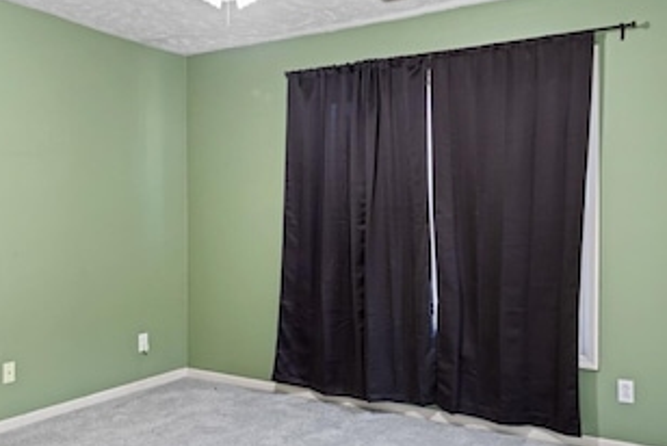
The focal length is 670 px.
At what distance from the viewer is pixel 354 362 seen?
4.22 meters

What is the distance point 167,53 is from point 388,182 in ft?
6.36

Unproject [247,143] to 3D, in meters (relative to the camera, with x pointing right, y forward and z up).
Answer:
(-0.61, 4.66, 0.56)

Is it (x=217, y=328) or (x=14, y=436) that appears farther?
(x=217, y=328)

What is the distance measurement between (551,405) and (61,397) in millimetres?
2819

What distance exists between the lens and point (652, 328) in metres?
3.45

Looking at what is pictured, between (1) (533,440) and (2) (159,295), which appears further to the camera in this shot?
(2) (159,295)

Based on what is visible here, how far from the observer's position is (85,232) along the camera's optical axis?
13.5 feet

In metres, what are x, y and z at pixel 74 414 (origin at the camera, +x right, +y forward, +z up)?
(-1.57, 3.91, -1.15)

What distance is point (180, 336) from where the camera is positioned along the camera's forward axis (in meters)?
4.87

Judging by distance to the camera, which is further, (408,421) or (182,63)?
(182,63)

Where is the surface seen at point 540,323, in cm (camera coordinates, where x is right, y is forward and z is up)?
(108, 362, -53)

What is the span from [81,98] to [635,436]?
3.67 meters

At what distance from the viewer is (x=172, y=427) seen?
3.72 meters

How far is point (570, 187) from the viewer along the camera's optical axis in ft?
11.7

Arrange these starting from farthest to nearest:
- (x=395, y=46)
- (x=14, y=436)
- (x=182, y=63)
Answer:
(x=182, y=63)
(x=395, y=46)
(x=14, y=436)

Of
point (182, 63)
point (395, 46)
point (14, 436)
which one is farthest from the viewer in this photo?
point (182, 63)

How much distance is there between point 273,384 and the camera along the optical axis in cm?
453

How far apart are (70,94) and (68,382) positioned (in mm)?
1775

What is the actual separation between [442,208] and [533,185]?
1.71ft

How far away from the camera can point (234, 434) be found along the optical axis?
11.9 ft

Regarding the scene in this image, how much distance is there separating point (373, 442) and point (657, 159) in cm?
204

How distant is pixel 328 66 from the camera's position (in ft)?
14.2
